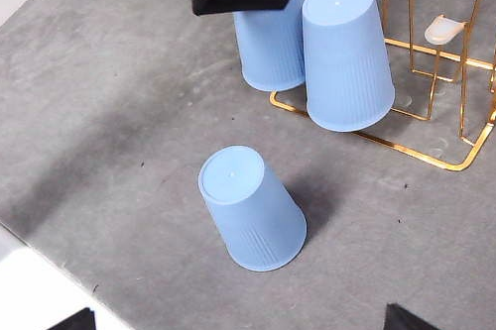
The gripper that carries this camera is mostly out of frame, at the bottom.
Seen from the wrist camera, the blue cup @ (262, 225) is offset from the fingertips by 0.7 inches to the right.
Along the gripper's pointing direction, the blue cup @ (262, 225) lies ahead of the fingertips by 9.4 inches.
